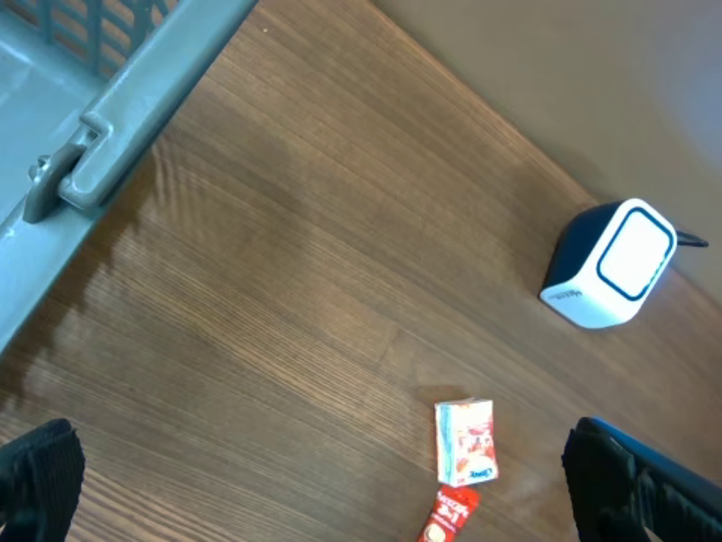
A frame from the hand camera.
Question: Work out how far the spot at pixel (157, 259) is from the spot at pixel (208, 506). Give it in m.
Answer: 0.20 m

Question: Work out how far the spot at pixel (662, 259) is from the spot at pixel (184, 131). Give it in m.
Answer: 0.49 m

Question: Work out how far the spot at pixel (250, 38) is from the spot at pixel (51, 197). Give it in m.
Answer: 0.31 m

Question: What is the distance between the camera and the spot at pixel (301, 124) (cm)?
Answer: 45 cm

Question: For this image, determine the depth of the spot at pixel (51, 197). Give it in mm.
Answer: 193 mm

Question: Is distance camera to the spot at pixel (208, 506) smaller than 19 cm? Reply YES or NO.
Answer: NO

